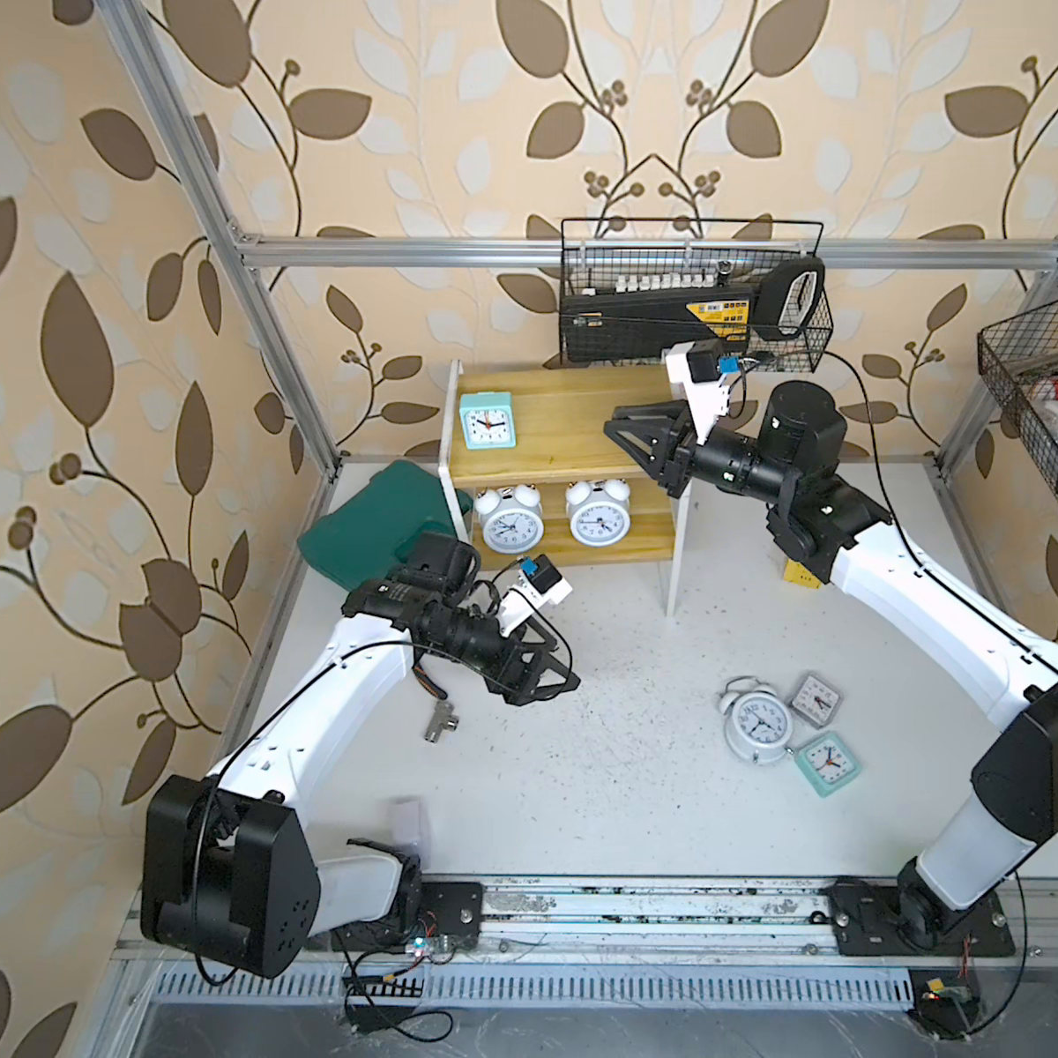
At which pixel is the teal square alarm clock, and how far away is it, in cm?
(489, 418), 75.8 cm
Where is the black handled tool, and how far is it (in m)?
(777, 286), 0.856 m
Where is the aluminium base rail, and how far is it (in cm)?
(529, 922), 76.2 cm
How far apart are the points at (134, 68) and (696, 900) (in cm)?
117.3
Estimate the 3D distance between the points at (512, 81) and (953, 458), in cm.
98.2
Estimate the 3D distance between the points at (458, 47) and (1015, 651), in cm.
85.7
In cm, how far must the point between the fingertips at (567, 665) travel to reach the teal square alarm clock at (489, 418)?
30.5
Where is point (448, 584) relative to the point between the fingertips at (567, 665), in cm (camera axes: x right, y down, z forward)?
-11.5, -10.7, -11.6
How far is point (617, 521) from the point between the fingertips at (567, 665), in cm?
20.9
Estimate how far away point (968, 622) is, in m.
0.49
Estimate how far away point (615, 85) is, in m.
0.79
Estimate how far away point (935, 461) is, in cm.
125.1
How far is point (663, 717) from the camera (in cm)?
91.3
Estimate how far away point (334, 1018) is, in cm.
69.4
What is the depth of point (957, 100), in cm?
79.9
